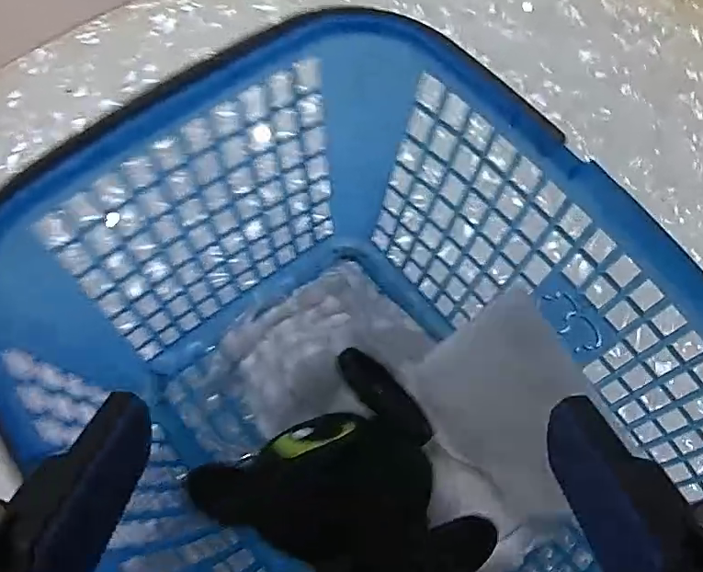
Q: What distance is the black plush toy at (381, 554) from the camera at? Round it. Don't use digits.
A: fourteen centimetres
Q: Which of the surface at (194, 249) and the surface at (64, 342) is at the front, depth-wise?
A: the surface at (64, 342)
Q: Depth check: which is nearer the camera, the surface at (300, 233) or the shiny table at (610, 13)?
A: the surface at (300, 233)
Q: Guess how far the surface at (391, 349) is from the lens. Round it. Don't use digits.
A: twenty-three centimetres
Q: please estimate depth for the surface at (317, 526)
Round it. Don't use digits.
A: fifteen centimetres
Q: please estimate depth for the surface at (149, 46)
Round it. Don't use digits.
A: thirty-four centimetres
Q: Based on this photo, what's the distance between the surface at (391, 349) and the surface at (680, 519)? Round it. Don't use digits.
A: sixteen centimetres
Q: how about the surface at (680, 519), is it farther than 4 centimetres from the camera
A: yes
